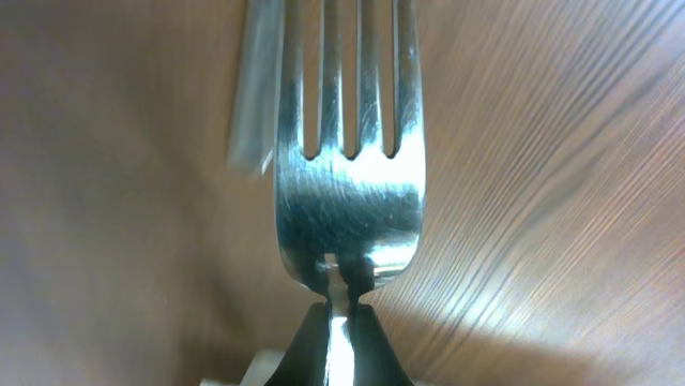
Is the camera closer to the spot at pixel [214, 368] than to the spot at pixel [560, 102]? no
Has the spot at pixel [576, 119] got more than 10 cm of space between it and the camera? yes
From the camera's point of view, is the spot at pixel [485, 217] more than 10 cm away? yes
When you look at this photo, can you tell me which of the two, the spot at pixel [323, 351] or the spot at pixel [173, 44], is positioned farther away from the camera that took it? the spot at pixel [173, 44]
